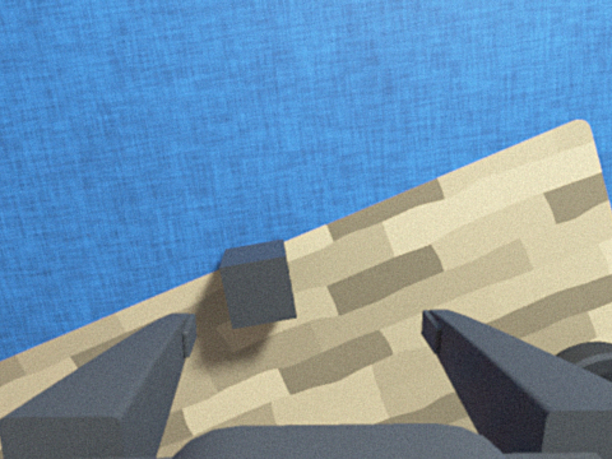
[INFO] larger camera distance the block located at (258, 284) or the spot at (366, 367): the spot at (366, 367)
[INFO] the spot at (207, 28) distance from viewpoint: 27.5 centimetres
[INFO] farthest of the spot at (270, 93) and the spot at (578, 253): the spot at (578, 253)
